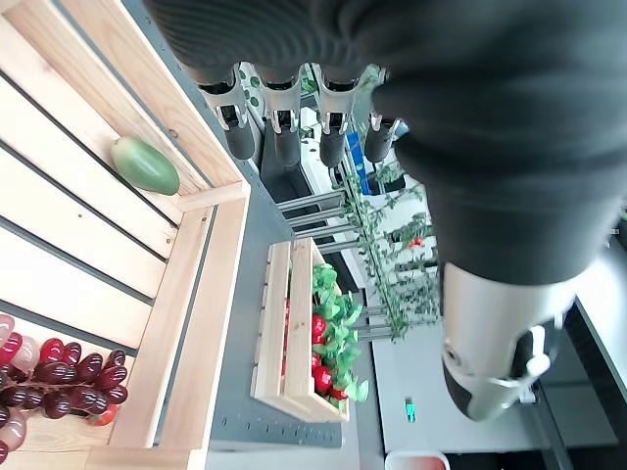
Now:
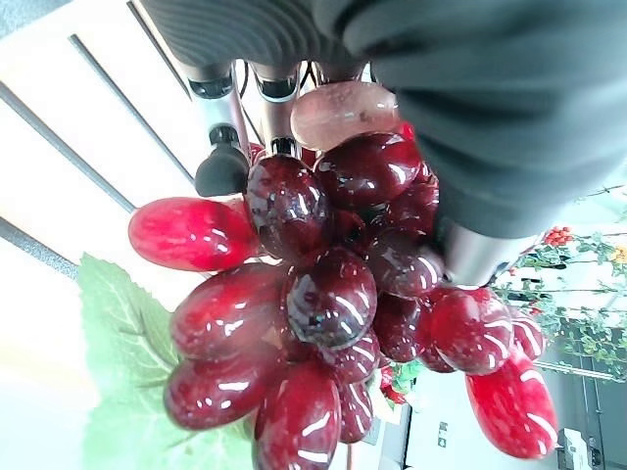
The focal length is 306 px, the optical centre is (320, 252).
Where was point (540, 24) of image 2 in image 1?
on the gripper
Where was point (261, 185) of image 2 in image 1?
moved
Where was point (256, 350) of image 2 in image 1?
out of view
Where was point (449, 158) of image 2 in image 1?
on the gripper
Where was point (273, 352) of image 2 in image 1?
out of view
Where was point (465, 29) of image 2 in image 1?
on the gripper
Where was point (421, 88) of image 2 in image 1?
on the gripper
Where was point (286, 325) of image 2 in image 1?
out of view
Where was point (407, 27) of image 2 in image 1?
on the gripper
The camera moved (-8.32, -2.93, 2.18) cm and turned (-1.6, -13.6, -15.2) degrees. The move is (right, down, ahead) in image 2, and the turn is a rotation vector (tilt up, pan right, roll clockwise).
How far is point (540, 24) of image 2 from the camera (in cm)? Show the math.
Match in image 1: it moves with the camera, so can't triangulate
Estimated depth ~ 3.8 cm
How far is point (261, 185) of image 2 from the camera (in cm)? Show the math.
Match in image 1: it moved, so can't triangulate
Estimated depth ~ 8.6 cm
